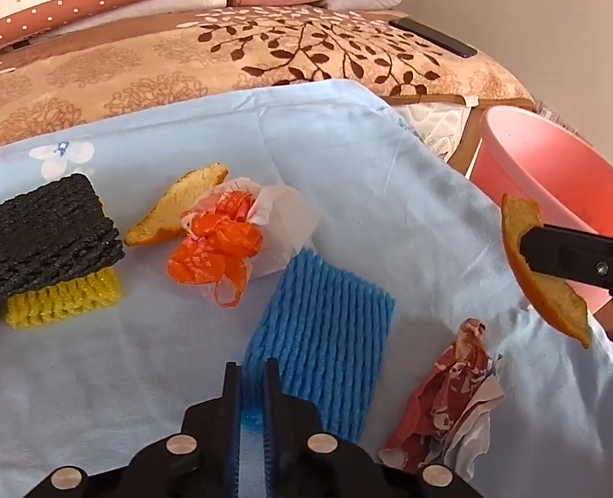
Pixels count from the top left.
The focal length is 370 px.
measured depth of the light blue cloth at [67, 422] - 11.3 centimetres
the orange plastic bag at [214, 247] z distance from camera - 15.0 centimetres
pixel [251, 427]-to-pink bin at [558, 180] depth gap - 25.1 centimetres
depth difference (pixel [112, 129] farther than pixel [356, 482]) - 17.3 centimetres
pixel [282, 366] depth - 13.5 centimetres
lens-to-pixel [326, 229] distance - 21.4 centimetres
